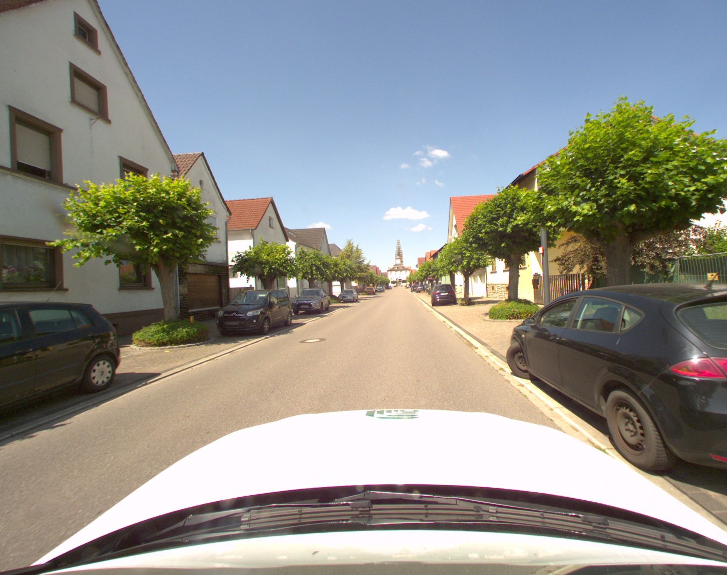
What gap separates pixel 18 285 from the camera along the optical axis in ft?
32.4

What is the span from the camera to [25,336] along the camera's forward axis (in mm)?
4835

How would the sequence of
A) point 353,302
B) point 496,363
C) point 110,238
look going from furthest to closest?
point 353,302 > point 110,238 > point 496,363

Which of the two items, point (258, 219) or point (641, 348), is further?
point (258, 219)

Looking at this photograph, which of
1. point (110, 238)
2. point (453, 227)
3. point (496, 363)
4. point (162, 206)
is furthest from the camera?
point (453, 227)

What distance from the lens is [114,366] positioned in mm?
6130

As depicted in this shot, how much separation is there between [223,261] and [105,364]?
1497 centimetres

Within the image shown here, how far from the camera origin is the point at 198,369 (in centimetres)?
731

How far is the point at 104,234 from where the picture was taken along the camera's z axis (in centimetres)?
922

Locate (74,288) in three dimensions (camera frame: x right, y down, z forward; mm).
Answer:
(-9193, 36, 11189)

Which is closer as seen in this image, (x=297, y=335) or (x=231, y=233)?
(x=297, y=335)

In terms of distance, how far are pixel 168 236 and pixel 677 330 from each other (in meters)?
10.6

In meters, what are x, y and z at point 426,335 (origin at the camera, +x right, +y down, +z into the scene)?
(1.97, 1.45, 9.89)

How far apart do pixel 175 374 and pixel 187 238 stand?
5.01 metres

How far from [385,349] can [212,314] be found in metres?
14.4

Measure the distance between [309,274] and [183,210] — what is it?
14482 millimetres

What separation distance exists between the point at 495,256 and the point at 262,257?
36.2 feet

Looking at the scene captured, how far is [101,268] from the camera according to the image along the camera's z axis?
12088mm

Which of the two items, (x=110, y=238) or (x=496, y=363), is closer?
(x=496, y=363)

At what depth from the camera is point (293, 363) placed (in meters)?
6.88

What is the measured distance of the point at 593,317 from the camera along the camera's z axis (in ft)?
10.7

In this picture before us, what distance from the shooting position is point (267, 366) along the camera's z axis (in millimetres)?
6822

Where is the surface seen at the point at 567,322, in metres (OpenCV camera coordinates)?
(2.39, 0.40, 3.64)
